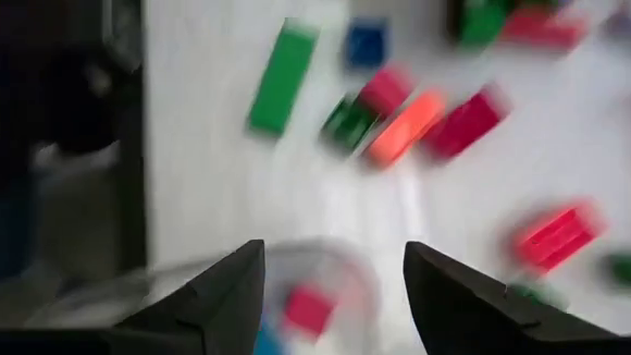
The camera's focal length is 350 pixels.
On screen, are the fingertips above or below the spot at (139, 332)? above
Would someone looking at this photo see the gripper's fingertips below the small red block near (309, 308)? no
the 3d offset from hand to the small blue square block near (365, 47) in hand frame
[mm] right by 37 millimeters, up by 68 millimeters, forward by 210 millimeters
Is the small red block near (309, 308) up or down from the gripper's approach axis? down
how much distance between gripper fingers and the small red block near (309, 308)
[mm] 152 millimeters
